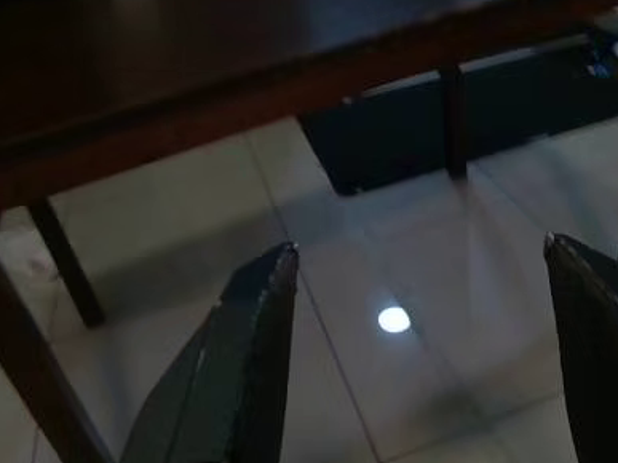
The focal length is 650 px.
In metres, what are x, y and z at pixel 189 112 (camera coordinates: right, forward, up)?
(-0.107, 0.593, 0.108)

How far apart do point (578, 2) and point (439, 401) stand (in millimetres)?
623

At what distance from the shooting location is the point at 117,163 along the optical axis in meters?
0.603

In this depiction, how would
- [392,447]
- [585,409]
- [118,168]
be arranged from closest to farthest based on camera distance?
1. [585,409]
2. [118,168]
3. [392,447]

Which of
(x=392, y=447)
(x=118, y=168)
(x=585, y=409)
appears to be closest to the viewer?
(x=585, y=409)

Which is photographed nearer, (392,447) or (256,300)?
(256,300)

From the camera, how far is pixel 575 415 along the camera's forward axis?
0.306ft

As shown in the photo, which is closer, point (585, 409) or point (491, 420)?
point (585, 409)

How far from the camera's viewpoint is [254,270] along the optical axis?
100 mm

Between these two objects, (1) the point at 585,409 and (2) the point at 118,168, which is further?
(2) the point at 118,168

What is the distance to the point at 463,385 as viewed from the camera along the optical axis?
1027 mm

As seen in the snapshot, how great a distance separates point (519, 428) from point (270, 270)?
0.953 m

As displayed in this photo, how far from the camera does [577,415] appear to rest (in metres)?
0.092

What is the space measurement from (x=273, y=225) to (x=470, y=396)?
1.999ft

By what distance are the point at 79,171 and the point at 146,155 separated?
0.192 ft

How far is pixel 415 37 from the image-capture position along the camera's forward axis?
0.631m

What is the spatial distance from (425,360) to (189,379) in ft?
3.437

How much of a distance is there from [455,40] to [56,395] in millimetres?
551

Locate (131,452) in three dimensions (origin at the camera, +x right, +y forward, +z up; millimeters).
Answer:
(-19, 73, -23)

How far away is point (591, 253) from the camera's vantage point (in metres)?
0.097

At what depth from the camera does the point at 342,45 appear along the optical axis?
62.0 cm

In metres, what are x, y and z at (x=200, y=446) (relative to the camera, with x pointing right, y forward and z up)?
(-0.011, 0.072, -0.022)

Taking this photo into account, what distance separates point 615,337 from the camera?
0.265ft
